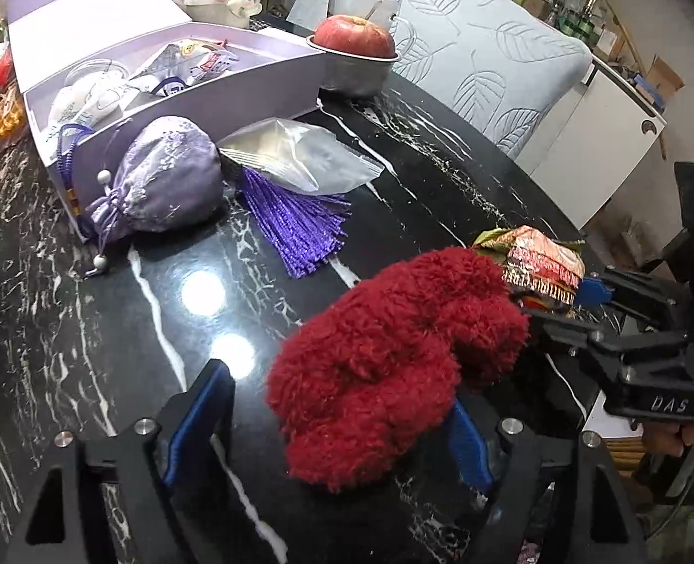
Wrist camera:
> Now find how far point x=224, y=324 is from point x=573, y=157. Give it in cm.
Roughly 160.4 cm.
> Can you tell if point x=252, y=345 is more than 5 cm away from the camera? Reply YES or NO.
YES.
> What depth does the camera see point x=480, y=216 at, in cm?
Roughly 21.6 cm.
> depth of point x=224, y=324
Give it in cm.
Roughly 13.2 cm.
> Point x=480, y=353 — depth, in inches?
Roughly 3.8 in.
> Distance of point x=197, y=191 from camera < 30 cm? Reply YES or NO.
YES.
